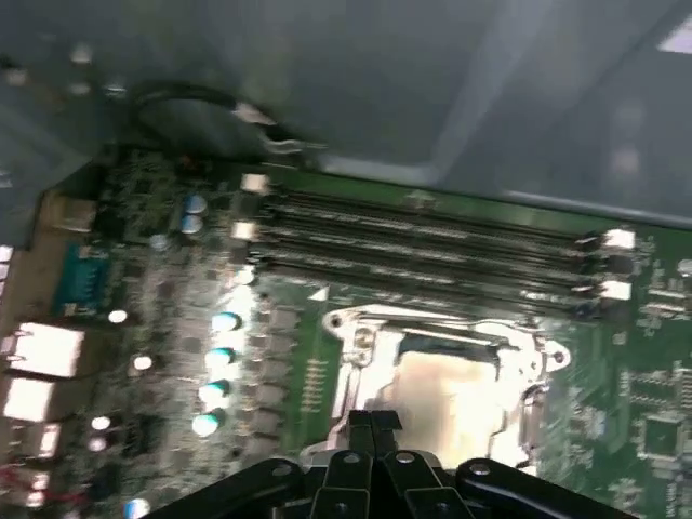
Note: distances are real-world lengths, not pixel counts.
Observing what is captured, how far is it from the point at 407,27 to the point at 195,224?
0.12 metres

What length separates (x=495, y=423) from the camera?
0.560ft

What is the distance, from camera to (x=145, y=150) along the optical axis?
196 mm

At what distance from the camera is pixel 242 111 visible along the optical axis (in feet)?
0.49

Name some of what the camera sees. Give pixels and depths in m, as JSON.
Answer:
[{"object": "socket", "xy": [443, 378], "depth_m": 0.173}]

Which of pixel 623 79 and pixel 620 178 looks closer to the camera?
pixel 623 79

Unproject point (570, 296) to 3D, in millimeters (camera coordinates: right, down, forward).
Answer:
(96, 13, 181)

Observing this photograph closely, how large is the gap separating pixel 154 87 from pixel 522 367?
172 millimetres

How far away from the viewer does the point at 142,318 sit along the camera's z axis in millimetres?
185

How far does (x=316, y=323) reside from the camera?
18.4 cm

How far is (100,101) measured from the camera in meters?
0.14

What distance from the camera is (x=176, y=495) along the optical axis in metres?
0.17

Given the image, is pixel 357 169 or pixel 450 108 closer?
pixel 450 108

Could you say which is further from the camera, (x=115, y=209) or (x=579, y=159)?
(x=115, y=209)

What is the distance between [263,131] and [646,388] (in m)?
0.19

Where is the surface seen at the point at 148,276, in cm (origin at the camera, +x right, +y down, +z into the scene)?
(-8.6, 0.5, 18.8)

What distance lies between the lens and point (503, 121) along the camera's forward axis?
12.9 centimetres

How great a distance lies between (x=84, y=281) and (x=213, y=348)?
62mm
